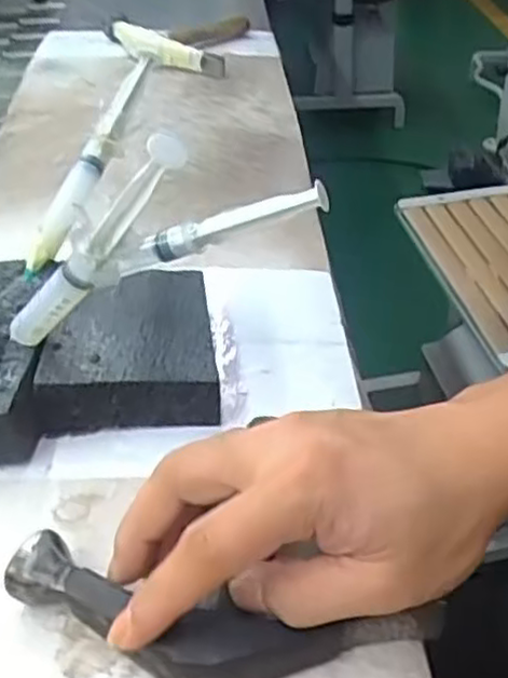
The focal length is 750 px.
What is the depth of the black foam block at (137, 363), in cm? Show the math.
Opposite edges: (32, 382), (219, 382)
True size ~ 10.0 cm
Apparent size = 219 - 32 = 187 px
Depth = focal length * true size / apparent size = 750 * 10.0 / 187 = 40.1 cm
